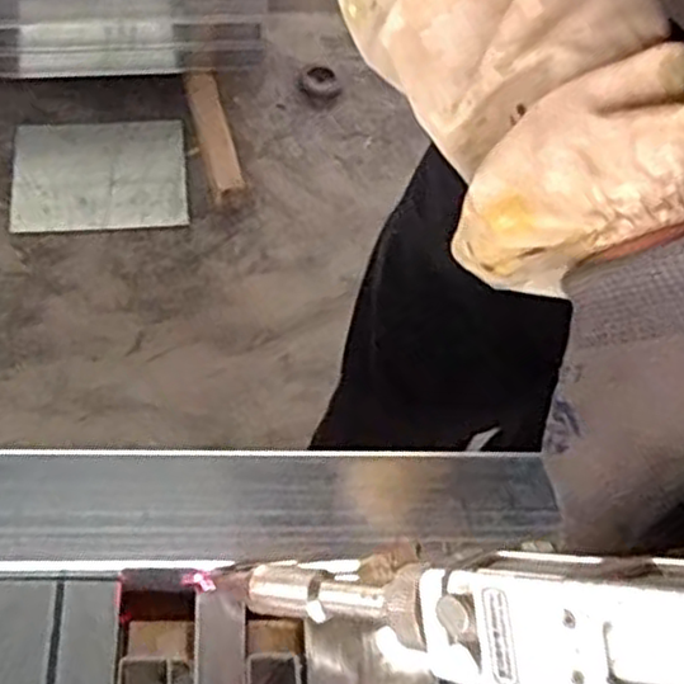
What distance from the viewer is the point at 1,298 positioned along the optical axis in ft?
4.450

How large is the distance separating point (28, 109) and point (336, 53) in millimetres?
618

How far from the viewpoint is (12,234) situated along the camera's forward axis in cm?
141.8

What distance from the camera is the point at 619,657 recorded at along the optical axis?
24.0cm

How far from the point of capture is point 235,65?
159.8cm

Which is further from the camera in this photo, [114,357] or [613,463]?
[114,357]

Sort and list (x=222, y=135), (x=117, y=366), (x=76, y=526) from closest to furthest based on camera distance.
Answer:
(x=76, y=526)
(x=117, y=366)
(x=222, y=135)

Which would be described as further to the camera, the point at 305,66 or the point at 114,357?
the point at 305,66

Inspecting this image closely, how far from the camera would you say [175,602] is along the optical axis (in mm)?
377

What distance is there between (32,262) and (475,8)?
1243mm

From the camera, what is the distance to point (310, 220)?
1506 millimetres

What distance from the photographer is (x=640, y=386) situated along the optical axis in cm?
26.3

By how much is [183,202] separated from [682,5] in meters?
1.284

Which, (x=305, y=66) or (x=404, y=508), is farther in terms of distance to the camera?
(x=305, y=66)

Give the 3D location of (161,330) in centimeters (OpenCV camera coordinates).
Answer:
(-28.9, -1.8, 135.8)

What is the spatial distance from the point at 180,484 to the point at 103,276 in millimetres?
1098

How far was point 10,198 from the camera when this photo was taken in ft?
4.771

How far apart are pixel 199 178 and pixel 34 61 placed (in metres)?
0.377

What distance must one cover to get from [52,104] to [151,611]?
1.373 m

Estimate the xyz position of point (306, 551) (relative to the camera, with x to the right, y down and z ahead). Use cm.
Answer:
(-1.5, 8.5, 35.9)

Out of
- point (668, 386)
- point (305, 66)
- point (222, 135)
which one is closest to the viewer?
point (668, 386)

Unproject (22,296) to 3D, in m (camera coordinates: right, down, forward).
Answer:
(-0.524, -0.074, 1.362)

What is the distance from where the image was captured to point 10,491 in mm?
350
